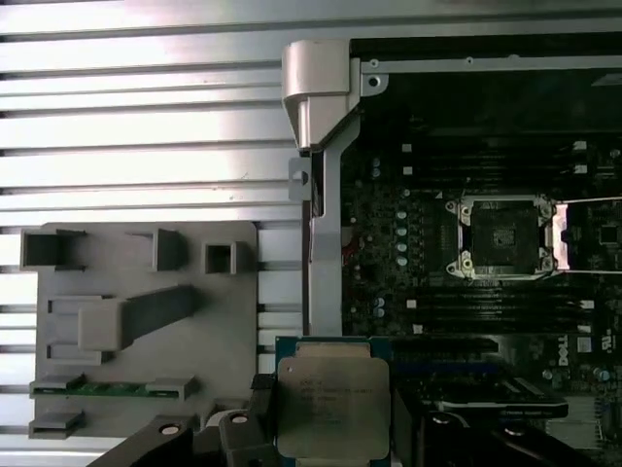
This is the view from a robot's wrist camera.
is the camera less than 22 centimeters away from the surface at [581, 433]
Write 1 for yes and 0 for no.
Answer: 0
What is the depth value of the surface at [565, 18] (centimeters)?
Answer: It's roughly 37.2 centimeters from the lens.
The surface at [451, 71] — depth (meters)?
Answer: It's 0.204 meters away.
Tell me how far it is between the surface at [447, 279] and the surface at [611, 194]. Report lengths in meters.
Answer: Looks like 0.166 meters.
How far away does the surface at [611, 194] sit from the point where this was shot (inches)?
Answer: The surface at [611, 194] sits about 13.4 inches away.
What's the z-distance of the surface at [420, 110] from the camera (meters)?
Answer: Estimated at 0.283 meters.
